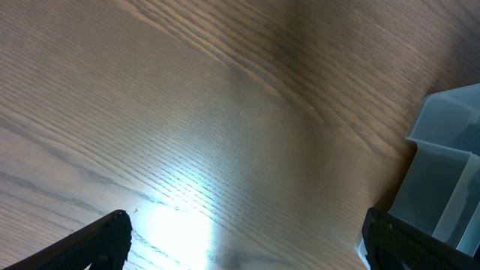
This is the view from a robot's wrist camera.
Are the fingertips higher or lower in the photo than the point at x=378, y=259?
higher
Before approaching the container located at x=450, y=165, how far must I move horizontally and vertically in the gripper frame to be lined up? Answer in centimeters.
right by 22.6 cm, down by 7.1 cm
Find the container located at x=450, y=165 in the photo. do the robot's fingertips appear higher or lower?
lower
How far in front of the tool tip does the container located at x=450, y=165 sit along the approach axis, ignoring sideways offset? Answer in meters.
approx. 0.150 m
